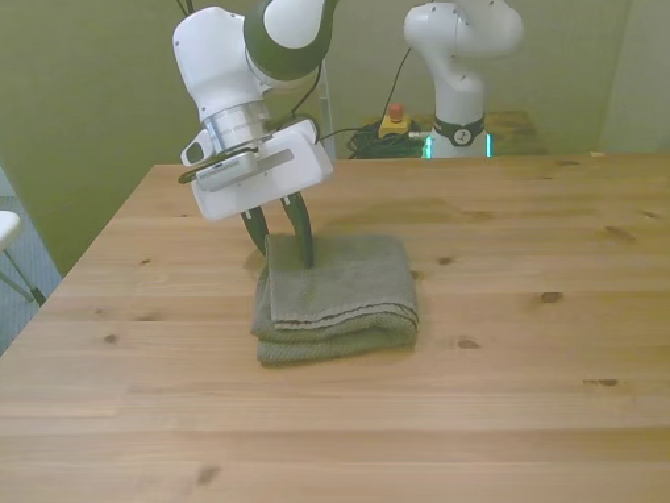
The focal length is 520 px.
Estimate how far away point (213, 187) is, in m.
0.69
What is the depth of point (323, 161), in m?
0.65
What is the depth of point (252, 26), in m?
0.57
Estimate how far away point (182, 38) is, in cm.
63.0
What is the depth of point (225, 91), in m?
0.64
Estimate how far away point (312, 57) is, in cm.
58.9
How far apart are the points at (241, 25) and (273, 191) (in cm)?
21.8
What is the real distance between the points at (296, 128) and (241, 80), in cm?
9.4
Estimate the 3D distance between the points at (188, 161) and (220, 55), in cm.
14.6
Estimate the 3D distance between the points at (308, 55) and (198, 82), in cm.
15.2
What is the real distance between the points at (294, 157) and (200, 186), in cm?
15.2
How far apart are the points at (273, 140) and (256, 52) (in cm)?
11.3
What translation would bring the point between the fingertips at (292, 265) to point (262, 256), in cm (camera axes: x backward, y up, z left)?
0.0, 1.2, 4.1
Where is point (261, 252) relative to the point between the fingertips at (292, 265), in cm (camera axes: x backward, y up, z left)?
0.0, 1.8, 4.3
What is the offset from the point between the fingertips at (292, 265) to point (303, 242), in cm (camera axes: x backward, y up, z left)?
2.7, 3.3, -1.8
